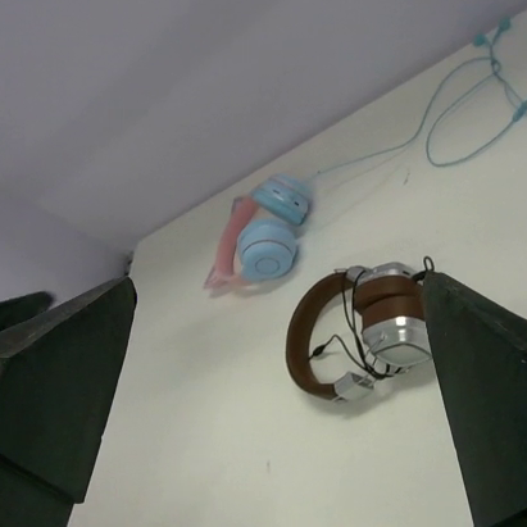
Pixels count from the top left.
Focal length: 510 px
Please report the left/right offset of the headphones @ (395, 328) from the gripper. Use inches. 3.9 inches right
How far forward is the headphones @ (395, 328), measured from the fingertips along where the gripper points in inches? ~5.6 inches
